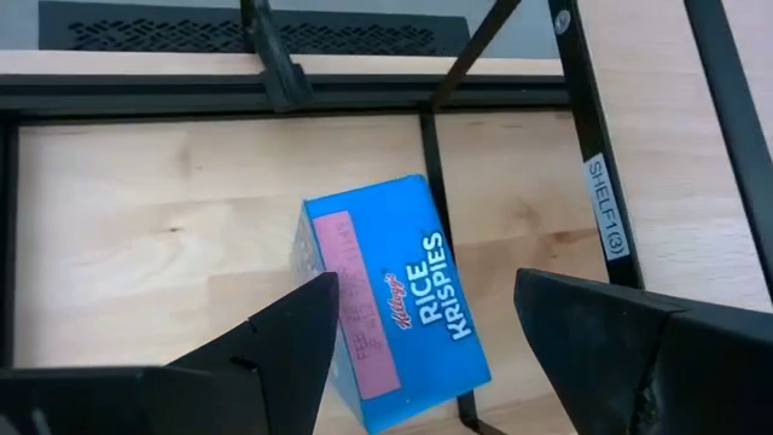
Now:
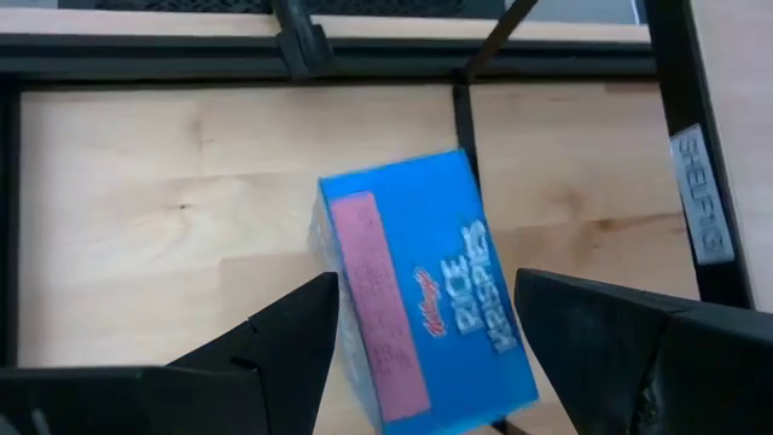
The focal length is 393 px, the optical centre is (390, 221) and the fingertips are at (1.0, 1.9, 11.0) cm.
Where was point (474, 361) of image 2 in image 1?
[435, 348]
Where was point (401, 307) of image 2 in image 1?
[373, 304]
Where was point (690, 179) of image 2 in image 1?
[598, 195]
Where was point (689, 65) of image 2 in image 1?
[590, 101]
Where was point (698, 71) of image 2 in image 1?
[597, 108]
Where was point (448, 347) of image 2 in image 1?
[414, 336]
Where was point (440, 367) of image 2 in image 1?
[407, 353]
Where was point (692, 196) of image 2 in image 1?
[601, 209]
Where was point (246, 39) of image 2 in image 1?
[231, 77]
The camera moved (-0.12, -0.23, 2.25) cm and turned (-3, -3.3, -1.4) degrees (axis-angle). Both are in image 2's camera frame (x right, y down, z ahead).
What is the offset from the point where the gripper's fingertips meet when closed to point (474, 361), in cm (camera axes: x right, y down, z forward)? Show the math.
Same point in image 1: (435, 348)
Lens distortion: small
With the camera's turn undone = (435, 348) rotated by (3, 3.3, 1.4) degrees = (454, 328)
Disparity in y = 328 - 361 = -33 px
Pixels from centre = 328 - 221 = 107 px
Depth = (focal length * move down - pixels from centre * move ahead) / disparity = (393 * (-0.23) - 107 * 2.25) / (-33) = (-90.39 - 240.75) / (-33) = -331.14 / (-33) = 10.0 cm
Right of the camera = (x - centre x) * depth / focal length = (474 - 390) * 10.0 / 393 = 2.1 cm
Down from the camera = (y - centre y) * depth / focal length = (361 - 221) * 10.0 / 393 = 3.6 cm
From the fingertips = (right, down, depth) - fingertips = (2.1, 3.6, 10.0) - (1.0, 1.9, 11.0) = (1.1, 1.7, -1.0) cm
If I closed now, would that point be between the fingertips? maybe
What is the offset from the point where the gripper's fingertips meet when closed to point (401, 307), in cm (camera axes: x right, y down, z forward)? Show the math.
Same point in image 1: (373, 304)
Lens distortion: small
With the camera's turn undone = (373, 304) rotated by (3, 3.3, 1.4) degrees = (394, 282)
Disparity in y = 282 - 307 = -25 px
Pixels from centre = 282 - 221 = 61 px
Depth = (focal length * move down - pixels from centre * move ahead) / disparity = (393 * (-0.23) - 61 * 2.25) / (-25) = (-90.39 - 137.25) / (-25) = -227.64 / (-25) = 9.1 cm
Right of the camera = (x - centre x) * depth / focal length = (401 - 390) * 9.1 / 393 = 0.3 cm
Down from the camera = (y - centre y) * depth / focal length = (307 - 221) * 9.1 / 393 = 2.0 cm
From the fingertips = (right, down, depth) - fingertips = (0.3, 2.0, 9.1) - (1.0, 1.9, 11.0) = (-0.7, 0.1, -1.9) cm
If I closed now, would that point be between the fingertips? yes
